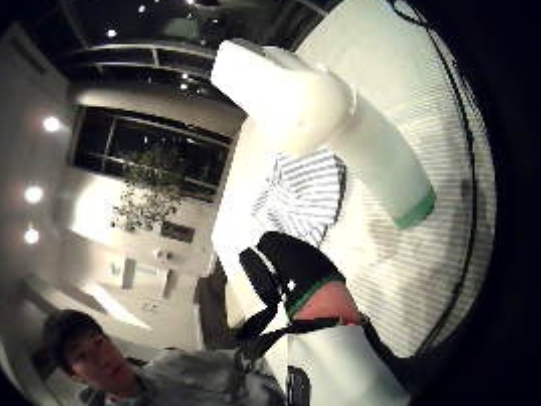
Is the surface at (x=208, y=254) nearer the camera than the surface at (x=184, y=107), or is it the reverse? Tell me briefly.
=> The surface at (x=184, y=107) is nearer.
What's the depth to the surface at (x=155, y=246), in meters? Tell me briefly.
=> Roughly 2.30 metres.
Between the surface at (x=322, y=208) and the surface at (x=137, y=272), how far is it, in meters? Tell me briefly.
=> About 3.65 metres, straight-line.
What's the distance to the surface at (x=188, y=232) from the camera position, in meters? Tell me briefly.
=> Maybe 2.58 metres.
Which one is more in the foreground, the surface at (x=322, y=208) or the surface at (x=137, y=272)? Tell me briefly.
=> Pretty sure it's the surface at (x=322, y=208).
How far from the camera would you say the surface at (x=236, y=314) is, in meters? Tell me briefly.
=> About 0.96 metres.
